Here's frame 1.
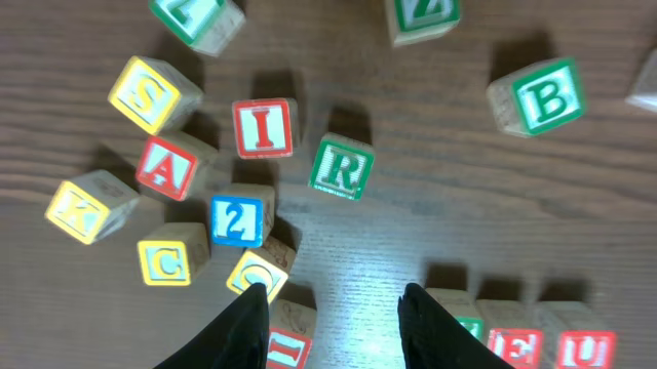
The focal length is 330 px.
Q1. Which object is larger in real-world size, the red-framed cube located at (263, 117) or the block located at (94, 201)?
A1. the block

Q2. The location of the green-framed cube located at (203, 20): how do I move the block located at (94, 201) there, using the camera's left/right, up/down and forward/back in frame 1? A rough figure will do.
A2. 7 cm to the right; 9 cm up; 3 cm back

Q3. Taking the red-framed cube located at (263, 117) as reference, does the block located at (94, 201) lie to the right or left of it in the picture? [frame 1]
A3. left

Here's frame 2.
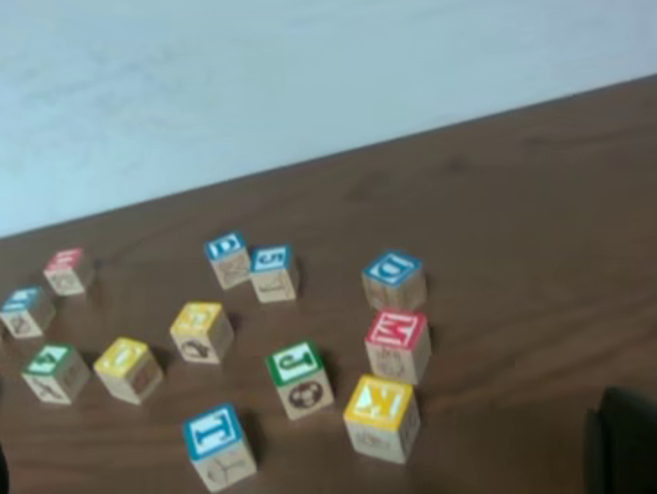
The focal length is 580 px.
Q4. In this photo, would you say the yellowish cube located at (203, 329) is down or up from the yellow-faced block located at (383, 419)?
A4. up

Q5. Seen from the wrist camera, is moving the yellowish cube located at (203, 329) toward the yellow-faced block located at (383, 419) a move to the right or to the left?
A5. right

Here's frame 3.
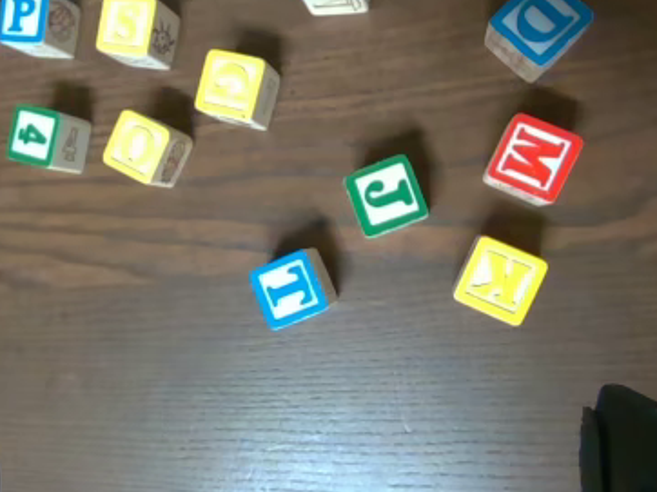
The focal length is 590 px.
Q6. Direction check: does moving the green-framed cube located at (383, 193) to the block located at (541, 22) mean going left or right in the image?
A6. right

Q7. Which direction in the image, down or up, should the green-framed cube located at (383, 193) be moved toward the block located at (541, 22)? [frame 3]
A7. up

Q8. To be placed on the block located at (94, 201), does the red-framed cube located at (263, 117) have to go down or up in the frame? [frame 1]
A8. down

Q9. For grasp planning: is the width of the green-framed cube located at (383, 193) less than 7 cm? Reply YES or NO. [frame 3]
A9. YES

